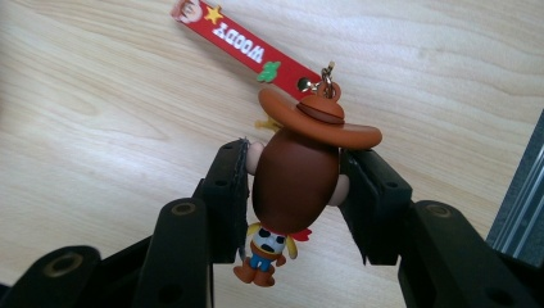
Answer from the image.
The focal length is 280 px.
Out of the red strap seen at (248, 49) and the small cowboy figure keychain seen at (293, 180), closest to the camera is the small cowboy figure keychain.
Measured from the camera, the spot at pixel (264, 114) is seven inches away.
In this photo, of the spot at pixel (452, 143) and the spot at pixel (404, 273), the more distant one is the spot at pixel (452, 143).
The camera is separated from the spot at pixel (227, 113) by seven inches.
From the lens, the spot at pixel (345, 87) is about seven inches away.
